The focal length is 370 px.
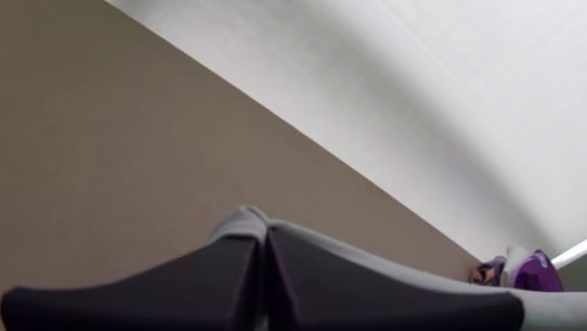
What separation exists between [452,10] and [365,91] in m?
0.190

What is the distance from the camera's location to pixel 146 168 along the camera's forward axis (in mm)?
331

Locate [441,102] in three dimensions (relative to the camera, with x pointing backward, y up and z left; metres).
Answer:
(-0.582, 0.101, -0.247)

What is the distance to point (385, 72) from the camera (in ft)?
1.798

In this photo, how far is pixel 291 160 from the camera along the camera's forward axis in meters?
0.487

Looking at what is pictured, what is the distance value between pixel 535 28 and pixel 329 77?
344mm

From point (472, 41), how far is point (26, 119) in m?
0.571

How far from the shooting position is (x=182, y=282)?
60mm

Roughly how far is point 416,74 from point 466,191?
13.18 inches

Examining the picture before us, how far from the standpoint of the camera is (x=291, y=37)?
51.5 cm

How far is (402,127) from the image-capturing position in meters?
0.628

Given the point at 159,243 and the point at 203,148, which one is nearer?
the point at 159,243

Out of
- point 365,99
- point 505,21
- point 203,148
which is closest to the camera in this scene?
point 203,148

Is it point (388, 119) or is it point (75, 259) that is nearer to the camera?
point (75, 259)

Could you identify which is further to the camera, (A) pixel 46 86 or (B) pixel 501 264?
(B) pixel 501 264

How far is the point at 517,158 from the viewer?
67.0cm

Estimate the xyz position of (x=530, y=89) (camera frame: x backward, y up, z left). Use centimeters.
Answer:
(-54.3, 12.2, -41.2)

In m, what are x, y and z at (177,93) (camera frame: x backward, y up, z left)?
(-0.406, 0.081, 0.132)

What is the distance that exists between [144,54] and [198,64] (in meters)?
0.077

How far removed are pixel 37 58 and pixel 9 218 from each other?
0.560 ft

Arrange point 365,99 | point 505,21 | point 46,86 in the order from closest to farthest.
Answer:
point 46,86 < point 505,21 < point 365,99

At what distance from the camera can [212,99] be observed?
44.3 centimetres

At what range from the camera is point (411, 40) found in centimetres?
50.4
